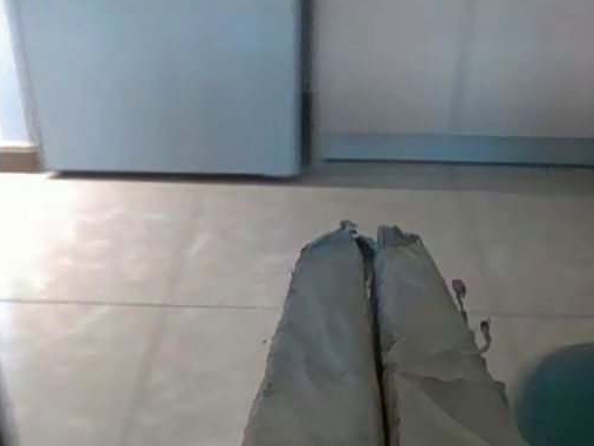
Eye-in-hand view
sensor-to-surface at column 165, row 237 distance:
1.55 meters
the surface at column 264, row 276 to the surface at column 482, row 117 straight line:
0.74 meters
the surface at column 421, row 146 distance from viewpoint:
1.88 meters
the surface at column 25, row 363 compared to the surface at column 264, row 276, nearer:
the surface at column 25, row 363
distance from camera to the surface at column 101, row 146:
1.76 meters
the surface at column 482, row 117 distance from lens:
1.86 meters
sensor-to-surface at column 207, row 439 distance:
1.05 meters
